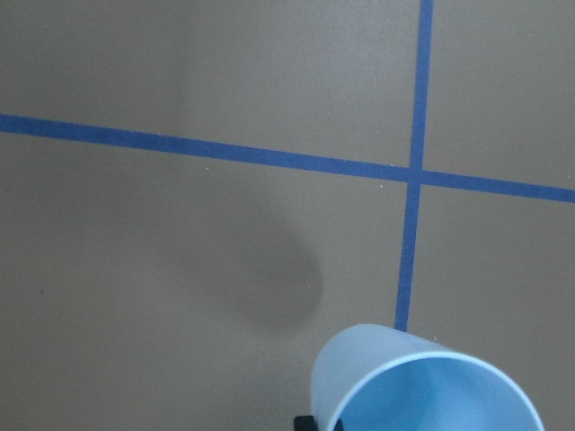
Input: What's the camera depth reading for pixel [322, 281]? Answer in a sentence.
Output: Pixel [322, 281] sits about 27.7 cm away.
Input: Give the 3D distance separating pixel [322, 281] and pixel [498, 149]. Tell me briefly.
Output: 16.2 cm
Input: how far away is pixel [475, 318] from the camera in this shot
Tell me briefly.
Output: Roughly 30.3 cm.
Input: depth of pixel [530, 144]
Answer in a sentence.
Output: Its depth is about 31.0 cm.
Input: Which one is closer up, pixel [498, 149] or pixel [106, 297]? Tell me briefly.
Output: Looks like pixel [106, 297].
